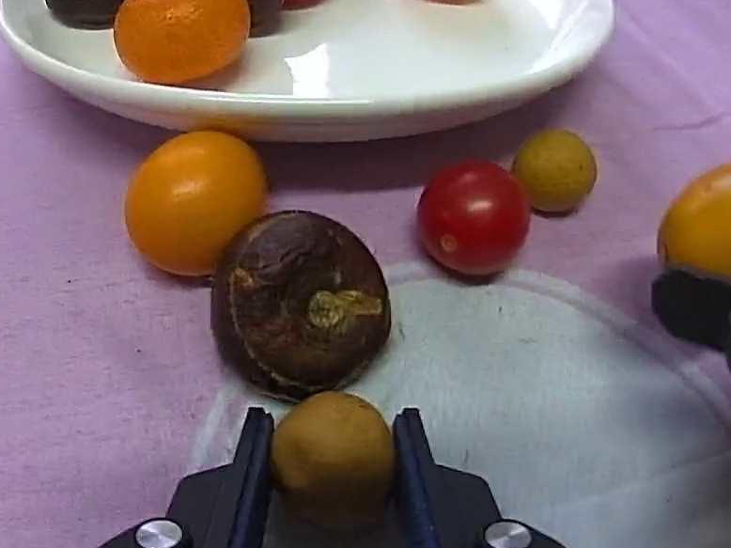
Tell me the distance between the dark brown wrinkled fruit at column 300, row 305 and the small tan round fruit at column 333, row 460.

3.4cm

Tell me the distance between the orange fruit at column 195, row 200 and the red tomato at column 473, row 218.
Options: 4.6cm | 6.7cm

6.7cm

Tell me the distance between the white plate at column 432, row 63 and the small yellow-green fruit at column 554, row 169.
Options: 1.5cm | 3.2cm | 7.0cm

7.0cm

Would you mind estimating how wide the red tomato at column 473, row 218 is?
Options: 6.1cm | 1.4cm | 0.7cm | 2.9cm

2.9cm

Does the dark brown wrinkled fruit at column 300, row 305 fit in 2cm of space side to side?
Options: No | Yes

No

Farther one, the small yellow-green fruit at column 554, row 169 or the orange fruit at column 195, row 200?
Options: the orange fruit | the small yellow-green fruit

the small yellow-green fruit

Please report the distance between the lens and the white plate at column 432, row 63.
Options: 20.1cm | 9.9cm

20.1cm

